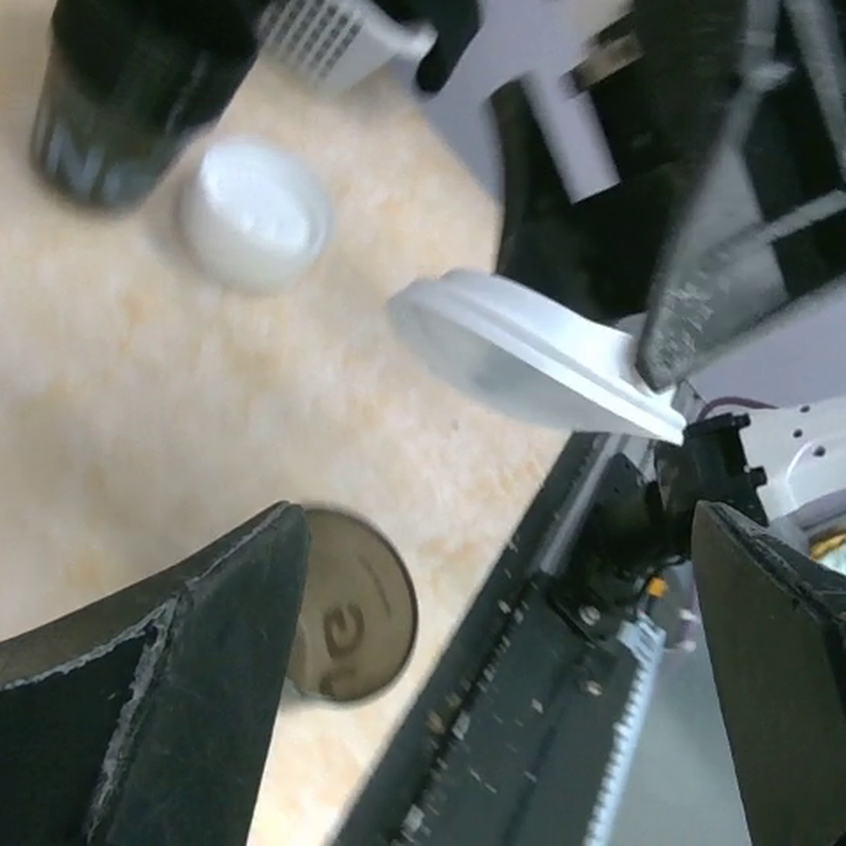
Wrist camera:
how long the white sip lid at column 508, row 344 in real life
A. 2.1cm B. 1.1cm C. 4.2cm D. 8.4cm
D
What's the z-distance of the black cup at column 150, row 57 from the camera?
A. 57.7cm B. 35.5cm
B
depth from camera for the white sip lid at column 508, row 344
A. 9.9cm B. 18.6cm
B
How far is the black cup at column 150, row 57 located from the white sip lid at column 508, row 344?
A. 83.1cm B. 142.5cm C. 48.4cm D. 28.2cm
D
